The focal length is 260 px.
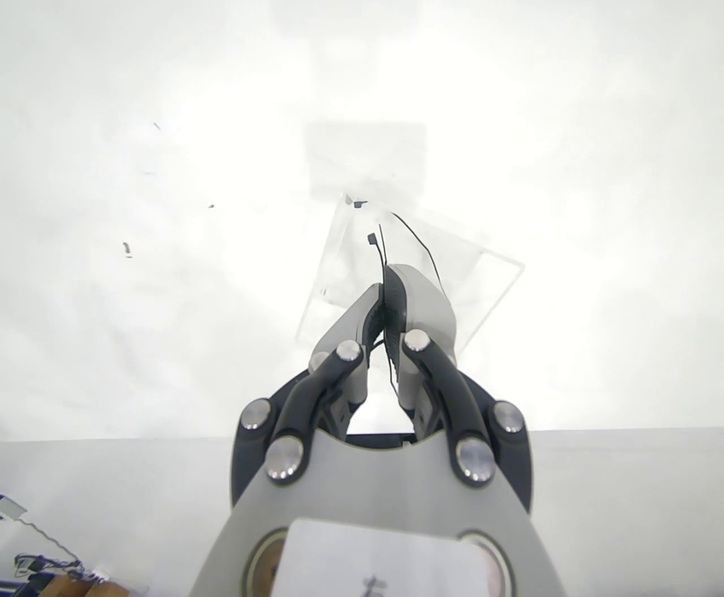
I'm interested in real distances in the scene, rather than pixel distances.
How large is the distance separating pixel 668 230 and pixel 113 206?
1.123ft

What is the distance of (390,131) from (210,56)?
95 millimetres

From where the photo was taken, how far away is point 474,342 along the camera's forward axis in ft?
0.635

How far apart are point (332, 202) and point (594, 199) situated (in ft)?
0.496

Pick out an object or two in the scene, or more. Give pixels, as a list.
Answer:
- thin black zip tie (373, 241)

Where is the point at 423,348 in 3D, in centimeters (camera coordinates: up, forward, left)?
(-2.4, 8.6, -1.4)

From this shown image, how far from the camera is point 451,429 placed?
0.063m

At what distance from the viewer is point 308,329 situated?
199 millimetres

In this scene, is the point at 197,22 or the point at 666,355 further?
the point at 666,355

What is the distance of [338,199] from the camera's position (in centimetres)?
15.2

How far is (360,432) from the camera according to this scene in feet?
0.821

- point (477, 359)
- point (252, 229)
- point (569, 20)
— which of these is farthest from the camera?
point (477, 359)

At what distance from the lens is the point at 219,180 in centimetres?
15.2

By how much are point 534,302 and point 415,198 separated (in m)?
0.110

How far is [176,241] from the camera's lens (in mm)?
172

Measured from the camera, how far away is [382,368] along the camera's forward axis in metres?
0.211

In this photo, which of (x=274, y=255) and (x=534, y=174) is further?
(x=274, y=255)

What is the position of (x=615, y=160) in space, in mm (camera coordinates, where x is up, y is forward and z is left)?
(63, 134, -123)
